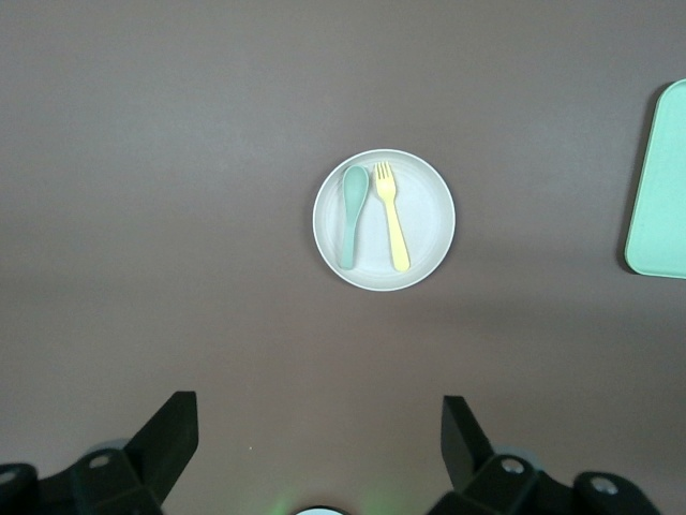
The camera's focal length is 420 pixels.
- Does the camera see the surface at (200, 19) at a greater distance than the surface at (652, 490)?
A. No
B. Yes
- A
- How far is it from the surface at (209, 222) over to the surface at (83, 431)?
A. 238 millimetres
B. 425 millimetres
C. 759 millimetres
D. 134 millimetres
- B
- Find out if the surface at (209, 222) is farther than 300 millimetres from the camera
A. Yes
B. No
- A
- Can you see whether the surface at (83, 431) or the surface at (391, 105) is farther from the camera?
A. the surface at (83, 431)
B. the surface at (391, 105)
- A
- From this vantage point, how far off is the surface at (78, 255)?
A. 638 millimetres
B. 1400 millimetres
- A
